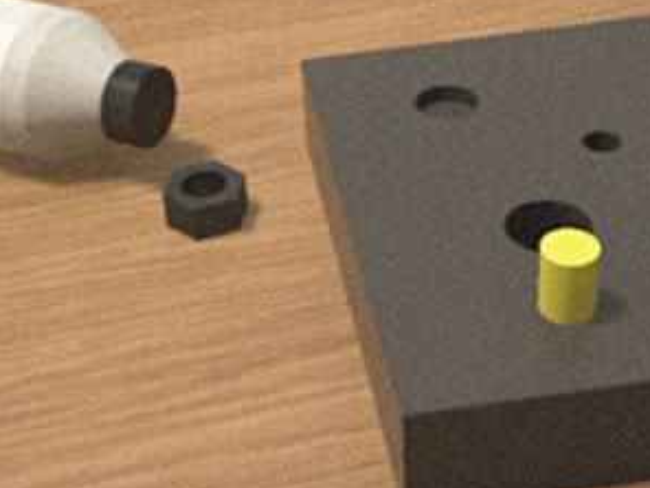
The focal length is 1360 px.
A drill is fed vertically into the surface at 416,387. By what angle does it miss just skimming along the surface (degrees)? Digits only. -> 90
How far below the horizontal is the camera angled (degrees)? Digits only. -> 38
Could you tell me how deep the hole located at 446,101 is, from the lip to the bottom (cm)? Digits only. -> 0.6
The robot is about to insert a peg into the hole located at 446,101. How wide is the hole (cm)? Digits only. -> 2.1
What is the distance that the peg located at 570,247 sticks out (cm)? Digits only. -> 2.0
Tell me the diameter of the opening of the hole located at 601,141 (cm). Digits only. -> 1.2
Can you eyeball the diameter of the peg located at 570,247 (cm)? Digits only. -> 1.5
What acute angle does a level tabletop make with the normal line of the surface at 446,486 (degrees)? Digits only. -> 0
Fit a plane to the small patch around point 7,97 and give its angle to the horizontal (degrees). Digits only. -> 70
